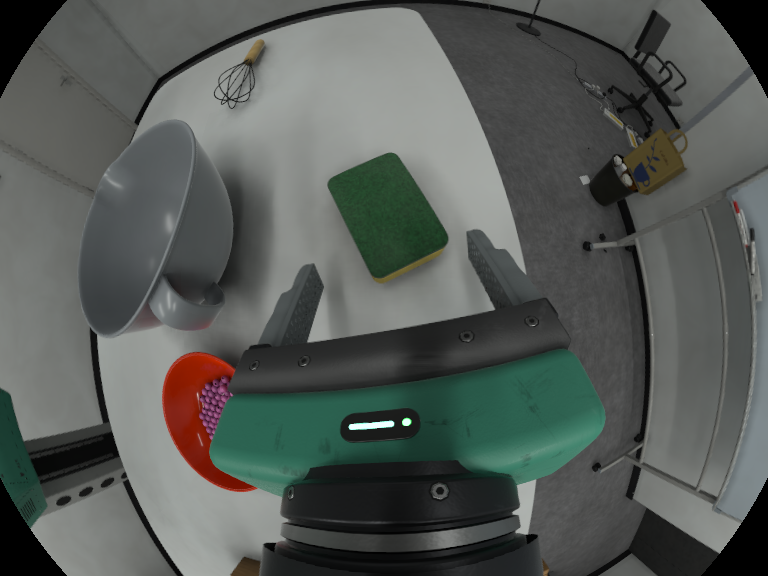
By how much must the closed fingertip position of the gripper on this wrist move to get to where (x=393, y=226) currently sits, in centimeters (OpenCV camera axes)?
(0.2, -2.7, 2.4)

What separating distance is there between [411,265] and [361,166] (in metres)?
0.09

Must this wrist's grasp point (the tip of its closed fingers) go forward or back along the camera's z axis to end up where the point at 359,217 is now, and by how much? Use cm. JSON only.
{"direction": "forward", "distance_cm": 2.6}

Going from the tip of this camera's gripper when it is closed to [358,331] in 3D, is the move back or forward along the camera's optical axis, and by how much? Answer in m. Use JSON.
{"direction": "forward", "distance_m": 0.046}

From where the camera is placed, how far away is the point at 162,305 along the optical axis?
0.360 ft

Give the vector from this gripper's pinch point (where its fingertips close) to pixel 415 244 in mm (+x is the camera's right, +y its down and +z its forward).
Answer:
(18, -13, 21)

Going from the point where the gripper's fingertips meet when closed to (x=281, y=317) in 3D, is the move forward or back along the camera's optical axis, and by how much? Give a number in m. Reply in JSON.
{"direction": "back", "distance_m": 0.042}

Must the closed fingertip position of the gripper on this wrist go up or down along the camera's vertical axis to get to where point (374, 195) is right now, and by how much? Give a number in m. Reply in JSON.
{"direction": "up", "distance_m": 0.054}

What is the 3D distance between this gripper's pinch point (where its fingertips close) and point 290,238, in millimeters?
112

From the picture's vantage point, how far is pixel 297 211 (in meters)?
0.23

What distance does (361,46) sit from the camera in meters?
0.27

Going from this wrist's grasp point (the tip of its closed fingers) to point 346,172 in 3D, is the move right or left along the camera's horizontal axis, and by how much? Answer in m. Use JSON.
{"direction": "left", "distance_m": 0.035}

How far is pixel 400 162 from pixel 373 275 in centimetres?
9.7

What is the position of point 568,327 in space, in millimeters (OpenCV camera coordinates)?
(797, 171, 909)

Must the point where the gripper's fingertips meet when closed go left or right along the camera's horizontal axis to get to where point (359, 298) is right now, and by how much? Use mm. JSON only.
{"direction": "left", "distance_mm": 25}

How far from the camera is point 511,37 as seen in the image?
120.9 centimetres

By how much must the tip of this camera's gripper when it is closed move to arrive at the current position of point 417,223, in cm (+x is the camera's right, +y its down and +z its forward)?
(2.0, -3.0, 2.3)

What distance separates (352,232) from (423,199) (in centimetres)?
6.0

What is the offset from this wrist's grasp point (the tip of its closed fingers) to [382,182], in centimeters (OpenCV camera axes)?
(-0.6, -6.5, 2.9)

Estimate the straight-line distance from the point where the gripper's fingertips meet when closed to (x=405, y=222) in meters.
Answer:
0.04
